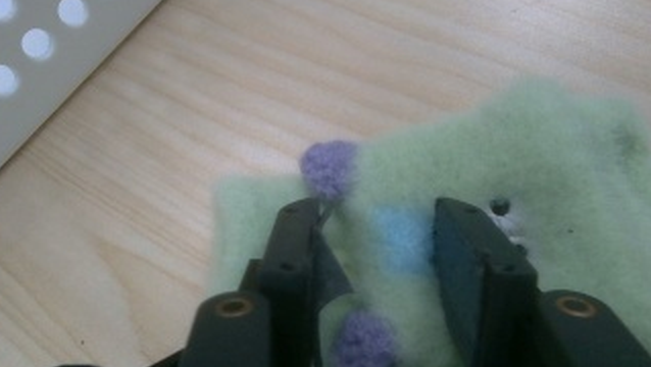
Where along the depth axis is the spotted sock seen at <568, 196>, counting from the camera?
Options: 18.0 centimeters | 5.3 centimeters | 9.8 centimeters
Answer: 9.8 centimeters
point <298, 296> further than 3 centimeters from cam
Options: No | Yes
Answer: Yes
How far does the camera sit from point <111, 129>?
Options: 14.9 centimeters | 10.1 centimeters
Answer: 14.9 centimeters
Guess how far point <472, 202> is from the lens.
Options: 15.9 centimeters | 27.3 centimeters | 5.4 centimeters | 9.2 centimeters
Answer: 9.2 centimeters
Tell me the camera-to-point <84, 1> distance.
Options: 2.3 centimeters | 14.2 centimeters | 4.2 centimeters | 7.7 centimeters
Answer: 14.2 centimeters
